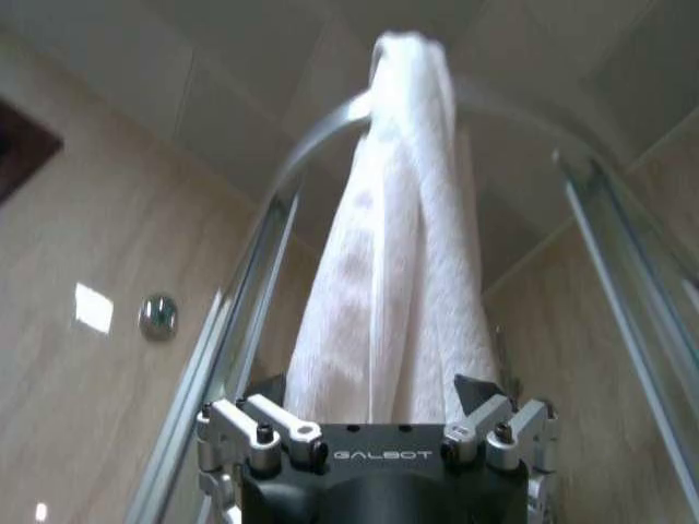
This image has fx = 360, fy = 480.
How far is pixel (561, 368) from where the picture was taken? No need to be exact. 102 centimetres
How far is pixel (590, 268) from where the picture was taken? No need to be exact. 106 centimetres
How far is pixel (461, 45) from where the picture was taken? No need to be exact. 93 centimetres
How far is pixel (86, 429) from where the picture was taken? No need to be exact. 75 centimetres
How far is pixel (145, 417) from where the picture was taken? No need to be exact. 82 centimetres
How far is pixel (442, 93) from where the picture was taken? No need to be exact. 52 centimetres
